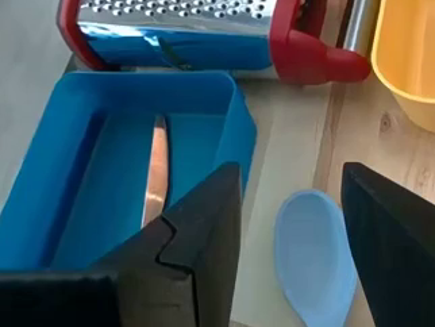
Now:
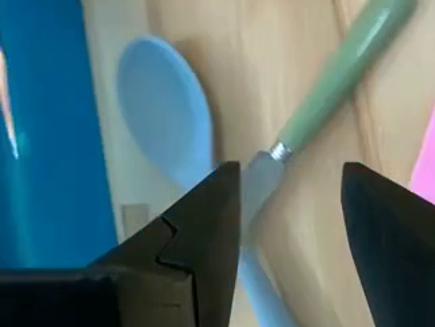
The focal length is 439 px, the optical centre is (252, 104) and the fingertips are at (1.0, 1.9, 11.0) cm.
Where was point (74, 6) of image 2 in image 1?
[253, 135]
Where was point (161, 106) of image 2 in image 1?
[311, 252]
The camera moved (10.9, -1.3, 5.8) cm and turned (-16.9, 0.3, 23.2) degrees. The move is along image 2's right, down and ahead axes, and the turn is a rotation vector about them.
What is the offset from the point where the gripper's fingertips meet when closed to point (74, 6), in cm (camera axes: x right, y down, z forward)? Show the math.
Match in image 1: (253, 135)
Lens distortion: small
Corrected for the turn = (253, 135) rotated by (16.9, -0.3, -23.2) degrees = (237, 5)
Parallax in x = 237 - 74 = 163 px
Pixels from centre = 237 - 252 = -15 px
Depth = (focal length * move right - pixels from centre * move ahead) / parallax = (439 * 10.9 - (-15) * 5.8) / 163 = (4785.1 - (-87)) / 163 = 4872.1 / 163 = 29.9 cm
Right of the camera = (x - centre x) * depth / focal length = (74 - 252) * 29.9 / 439 = -12.1 cm
Down from the camera = (y - centre y) * depth / focal length = (6 - 104) * 29.9 / 439 = -6.7 cm
From the fingertips = (right, down, depth) - fingertips = (-12.1, -6.7, 29.9) - (1.0, 1.9, 11.0) = (-13.1, -8.6, 18.9) cm
Between the fingers? no
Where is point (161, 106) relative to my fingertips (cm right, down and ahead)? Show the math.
Match in image 1: (311, 252)
Lens distortion: small
Corrected for the turn = (311, 252) rotated by (16.9, -0.3, -23.2) degrees = (332, 88)
Parallax in x = 332 - 161 = 171 px
Pixels from centre = 332 - 252 = 80 px
Depth = (focal length * move right - pixels from centre * move ahead) / parallax = (439 * 10.9 - 80 * 5.8) / 171 = (4785.1 - 464) / 171 = 4321.1 / 171 = 25.3 cm
Right of the camera = (x - centre x) * depth / focal length = (161 - 252) * 25.3 / 439 = -5.2 cm
Down from the camera = (y - centre y) * depth / focal length = (106 - 104) * 25.3 / 439 = 0.1 cm
From the fingertips = (right, down, depth) - fingertips = (-5.2, 0.1, 25.3) - (1.0, 1.9, 11.0) = (-6.2, -1.8, 14.3) cm
Between the fingers? no
